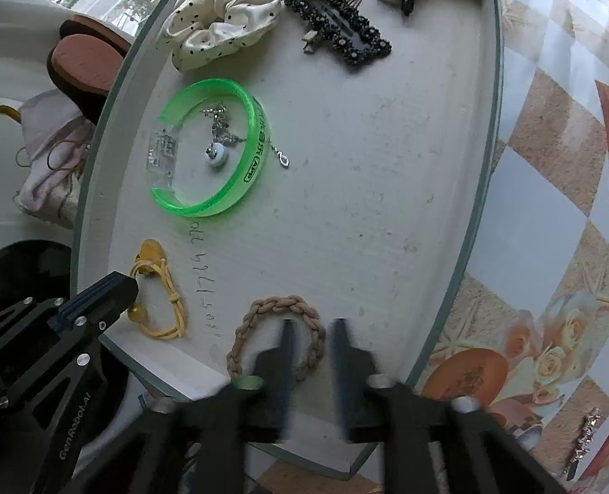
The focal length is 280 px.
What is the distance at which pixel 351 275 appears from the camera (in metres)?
0.126

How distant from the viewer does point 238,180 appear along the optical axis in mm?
123

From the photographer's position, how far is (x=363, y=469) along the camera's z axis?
0.129 meters

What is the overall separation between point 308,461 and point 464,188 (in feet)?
0.480

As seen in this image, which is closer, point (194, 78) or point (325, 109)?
point (325, 109)

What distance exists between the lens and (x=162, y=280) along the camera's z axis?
0.495 feet

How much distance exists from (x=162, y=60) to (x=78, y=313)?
0.180 meters

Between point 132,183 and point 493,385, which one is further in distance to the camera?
point 132,183

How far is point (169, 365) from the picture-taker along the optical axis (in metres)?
0.145

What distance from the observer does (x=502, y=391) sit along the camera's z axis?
4.18 inches

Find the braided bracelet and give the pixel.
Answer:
(273, 325)

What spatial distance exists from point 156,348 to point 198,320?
0.043 m

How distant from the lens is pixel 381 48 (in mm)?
113

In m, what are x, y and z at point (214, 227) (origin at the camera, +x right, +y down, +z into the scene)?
(-0.048, -0.011, 0.144)

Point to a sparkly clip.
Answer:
(584, 438)

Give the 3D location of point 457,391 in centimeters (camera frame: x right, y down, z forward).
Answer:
(7.9, 7.4, 11.4)

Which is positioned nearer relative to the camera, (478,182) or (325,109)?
(478,182)

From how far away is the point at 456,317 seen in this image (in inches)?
4.55

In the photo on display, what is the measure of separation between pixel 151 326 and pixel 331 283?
0.126 m
